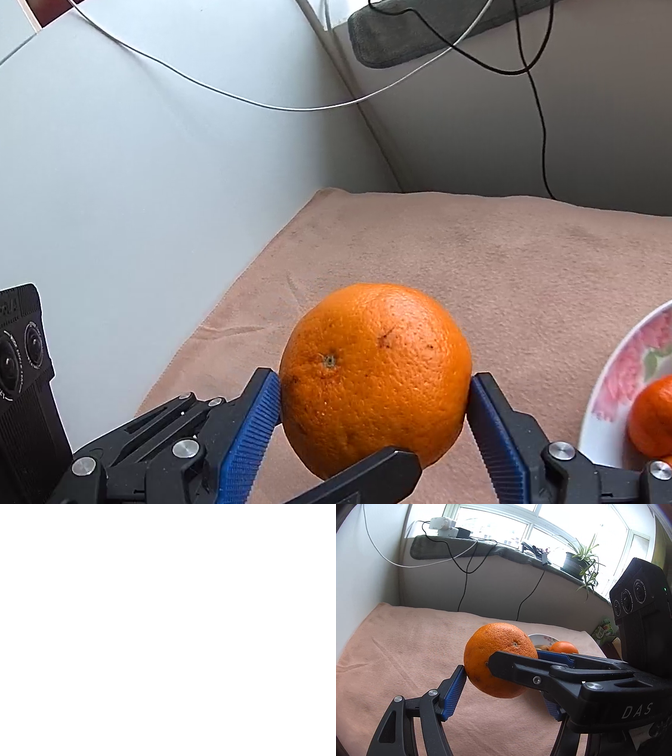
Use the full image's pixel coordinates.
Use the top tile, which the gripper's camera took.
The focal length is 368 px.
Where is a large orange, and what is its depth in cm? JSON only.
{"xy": [376, 379], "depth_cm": 10.0}
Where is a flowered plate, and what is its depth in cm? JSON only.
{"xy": [666, 325], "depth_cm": 14.8}
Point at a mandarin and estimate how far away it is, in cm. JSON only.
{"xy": [666, 414], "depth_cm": 11.1}
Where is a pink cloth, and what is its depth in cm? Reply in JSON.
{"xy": [486, 265], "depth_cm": 27.2}
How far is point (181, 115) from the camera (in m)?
0.325
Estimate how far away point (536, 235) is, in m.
0.266
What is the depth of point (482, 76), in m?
0.355
